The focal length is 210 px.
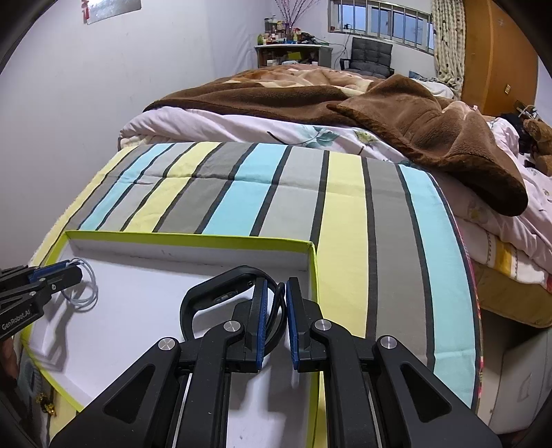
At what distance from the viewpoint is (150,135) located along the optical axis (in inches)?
19.83

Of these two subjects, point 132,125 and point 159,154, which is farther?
point 132,125

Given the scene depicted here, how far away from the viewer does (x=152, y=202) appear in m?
0.222

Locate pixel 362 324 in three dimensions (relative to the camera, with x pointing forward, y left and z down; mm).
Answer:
(128, -61, 65)

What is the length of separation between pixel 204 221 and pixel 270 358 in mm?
136

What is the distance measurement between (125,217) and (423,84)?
7.986 feet

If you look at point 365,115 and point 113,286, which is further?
point 365,115

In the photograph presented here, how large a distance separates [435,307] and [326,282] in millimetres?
96

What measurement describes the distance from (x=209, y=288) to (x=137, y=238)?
3.39 inches

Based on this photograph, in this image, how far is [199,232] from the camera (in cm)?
18.8

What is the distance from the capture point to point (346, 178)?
22.9 centimetres

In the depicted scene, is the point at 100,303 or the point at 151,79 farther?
the point at 151,79

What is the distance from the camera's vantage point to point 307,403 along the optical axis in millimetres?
95

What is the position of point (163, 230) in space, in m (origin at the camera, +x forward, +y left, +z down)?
(0.192, 0.111, -0.001)

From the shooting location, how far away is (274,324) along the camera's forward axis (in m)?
0.123

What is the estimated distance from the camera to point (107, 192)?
249 millimetres

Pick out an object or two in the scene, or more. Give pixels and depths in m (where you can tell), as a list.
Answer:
- black wristband [221,293]: 0.125 m
- cord [86,293]

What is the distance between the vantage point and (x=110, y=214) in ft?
0.710
